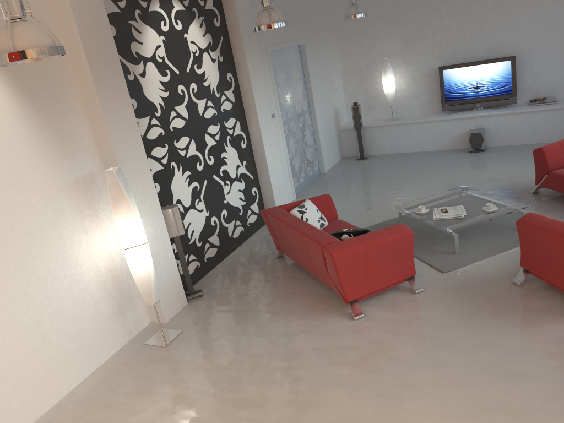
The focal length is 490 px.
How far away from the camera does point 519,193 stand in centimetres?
683

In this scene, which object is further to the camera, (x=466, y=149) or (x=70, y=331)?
(x=466, y=149)

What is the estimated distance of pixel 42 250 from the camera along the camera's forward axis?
4132mm

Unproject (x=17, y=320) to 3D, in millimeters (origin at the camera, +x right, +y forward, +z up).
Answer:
(-2122, 3925, -874)

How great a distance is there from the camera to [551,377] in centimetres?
346

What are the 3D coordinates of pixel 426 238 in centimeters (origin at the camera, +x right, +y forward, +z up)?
(176, 596, -33)

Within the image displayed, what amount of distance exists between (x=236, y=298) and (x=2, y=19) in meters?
3.39

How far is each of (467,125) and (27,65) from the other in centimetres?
776

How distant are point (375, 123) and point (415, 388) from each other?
736cm

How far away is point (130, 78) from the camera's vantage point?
506 centimetres

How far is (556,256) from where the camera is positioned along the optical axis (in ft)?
13.7

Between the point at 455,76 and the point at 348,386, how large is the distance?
24.6 feet

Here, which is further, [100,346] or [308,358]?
[100,346]

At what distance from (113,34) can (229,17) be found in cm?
218

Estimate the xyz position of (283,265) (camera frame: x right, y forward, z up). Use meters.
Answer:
(0.02, 6.01, -0.67)

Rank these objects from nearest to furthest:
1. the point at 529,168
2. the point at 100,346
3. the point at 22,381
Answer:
the point at 22,381, the point at 100,346, the point at 529,168

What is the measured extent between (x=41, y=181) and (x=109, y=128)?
792mm

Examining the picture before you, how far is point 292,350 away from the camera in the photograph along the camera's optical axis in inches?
170

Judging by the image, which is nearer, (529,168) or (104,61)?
(104,61)

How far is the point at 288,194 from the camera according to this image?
27.1 feet

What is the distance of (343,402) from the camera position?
3601 millimetres

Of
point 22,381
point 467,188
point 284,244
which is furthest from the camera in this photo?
point 467,188

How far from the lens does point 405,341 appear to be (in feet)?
13.6
